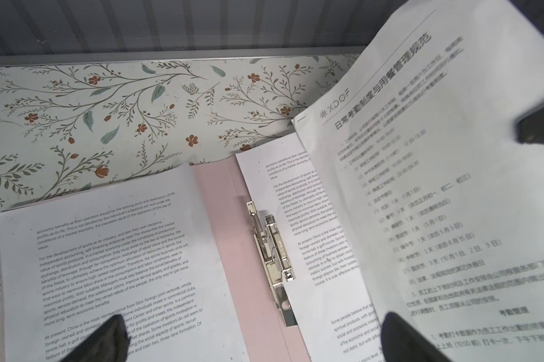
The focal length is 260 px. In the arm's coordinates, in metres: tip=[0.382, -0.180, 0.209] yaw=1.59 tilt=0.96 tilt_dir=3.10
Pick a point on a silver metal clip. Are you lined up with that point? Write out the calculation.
Silver metal clip: at (271, 250)
Where the gripper would land, going straight down: (234, 329)
Gap right in the image ≈ 0.040 m
Gap up in the image ≈ 0.075 m
Image right, in the arm's axes = (cos(yaw), sin(yaw)) = (cos(1.59), sin(1.59)) = (-0.019, 1.000)
Image up, in the arm's axes = (-sin(yaw), cos(yaw)) = (-1.000, -0.019)
Move = gap right * image right + gap up * image up = 0.040 * (-0.019, 1.000) + 0.075 * (-1.000, -0.019) = (-0.076, 0.039) m
Target = tip + move = (0.382, -0.180) + (-0.076, 0.039) = (0.306, -0.141) m
Distance to move = sqrt((-0.076)^2 + 0.039^2) = 0.085 m
Lined up (within 0.02 m)? 0.085 >= 0.02, so no
